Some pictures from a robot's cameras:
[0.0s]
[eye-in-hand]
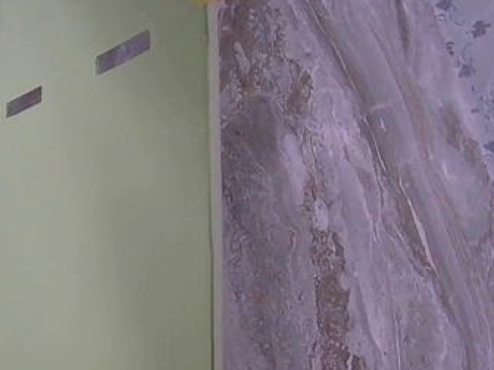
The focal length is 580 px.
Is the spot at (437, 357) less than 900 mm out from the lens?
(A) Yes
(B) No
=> A
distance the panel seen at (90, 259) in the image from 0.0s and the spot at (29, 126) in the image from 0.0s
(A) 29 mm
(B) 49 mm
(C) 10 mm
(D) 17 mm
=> B
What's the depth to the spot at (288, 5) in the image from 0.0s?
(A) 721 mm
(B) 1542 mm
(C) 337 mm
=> C
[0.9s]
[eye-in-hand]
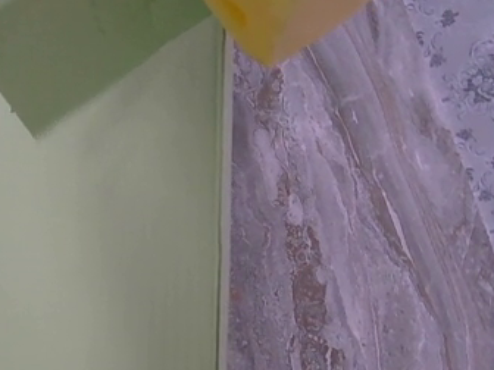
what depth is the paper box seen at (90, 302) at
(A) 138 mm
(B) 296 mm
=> A
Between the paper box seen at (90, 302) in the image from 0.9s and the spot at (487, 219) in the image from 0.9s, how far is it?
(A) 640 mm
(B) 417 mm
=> B
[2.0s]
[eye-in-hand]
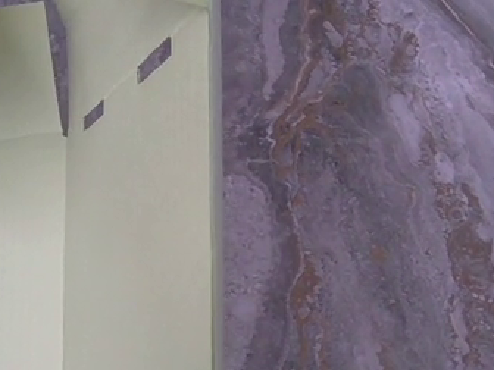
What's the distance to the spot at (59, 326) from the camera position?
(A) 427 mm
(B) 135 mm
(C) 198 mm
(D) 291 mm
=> C
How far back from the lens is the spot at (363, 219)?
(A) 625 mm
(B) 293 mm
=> B
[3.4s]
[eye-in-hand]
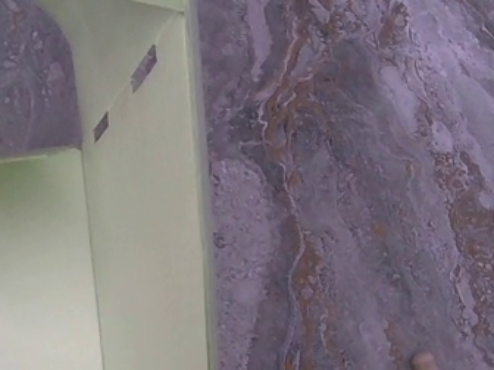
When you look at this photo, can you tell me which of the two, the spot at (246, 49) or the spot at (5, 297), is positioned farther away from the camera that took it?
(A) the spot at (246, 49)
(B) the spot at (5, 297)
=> A
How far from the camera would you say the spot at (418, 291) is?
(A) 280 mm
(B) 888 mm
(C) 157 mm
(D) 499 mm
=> A
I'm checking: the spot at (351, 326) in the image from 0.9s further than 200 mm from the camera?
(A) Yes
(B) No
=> A
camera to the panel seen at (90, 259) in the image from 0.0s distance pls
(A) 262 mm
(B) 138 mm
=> B
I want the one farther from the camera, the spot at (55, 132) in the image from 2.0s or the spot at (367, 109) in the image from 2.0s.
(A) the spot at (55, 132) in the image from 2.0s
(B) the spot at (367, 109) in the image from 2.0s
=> B
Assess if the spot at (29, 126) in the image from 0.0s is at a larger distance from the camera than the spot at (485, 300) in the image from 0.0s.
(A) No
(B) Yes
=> A
